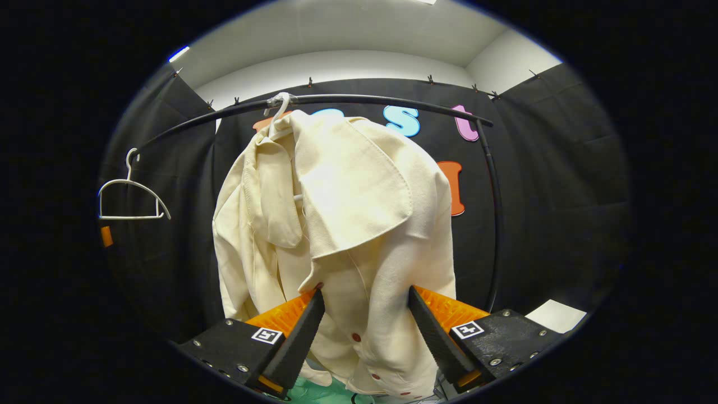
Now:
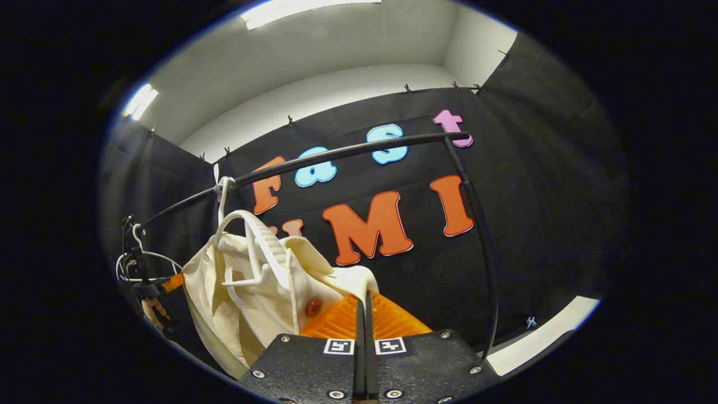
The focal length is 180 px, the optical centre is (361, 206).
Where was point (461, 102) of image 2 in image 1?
[476, 103]
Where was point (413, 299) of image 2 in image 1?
hidden
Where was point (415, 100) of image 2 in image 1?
[435, 90]
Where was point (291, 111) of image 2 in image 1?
[311, 75]
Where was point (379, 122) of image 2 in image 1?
[397, 100]
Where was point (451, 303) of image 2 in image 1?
hidden
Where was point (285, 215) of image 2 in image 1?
hidden
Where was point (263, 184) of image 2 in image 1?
hidden
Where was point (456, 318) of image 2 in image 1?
hidden
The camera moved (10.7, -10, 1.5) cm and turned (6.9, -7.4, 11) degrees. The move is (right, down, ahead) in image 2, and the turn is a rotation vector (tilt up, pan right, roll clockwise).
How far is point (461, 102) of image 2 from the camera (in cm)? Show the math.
Same point in image 1: (476, 103)
Lens distortion: too large to triangulate
Estimated depth: about 91.0 cm
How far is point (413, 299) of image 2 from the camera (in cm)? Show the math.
Same point in image 1: hidden, so can't triangulate
Estimated depth: about 75.4 cm
